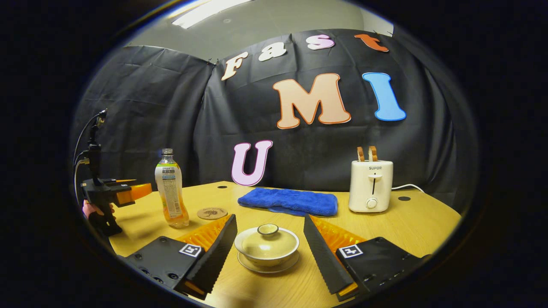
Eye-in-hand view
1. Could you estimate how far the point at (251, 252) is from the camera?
13.4 centimeters
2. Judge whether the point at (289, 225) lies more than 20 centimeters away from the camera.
Yes
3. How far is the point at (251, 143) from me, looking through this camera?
91.1 centimeters
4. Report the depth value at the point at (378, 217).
28.4 centimeters
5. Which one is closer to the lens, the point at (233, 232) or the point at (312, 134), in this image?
The point at (233, 232)
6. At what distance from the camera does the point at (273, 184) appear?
83.8 centimeters
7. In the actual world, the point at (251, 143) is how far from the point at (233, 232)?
82.3 centimeters
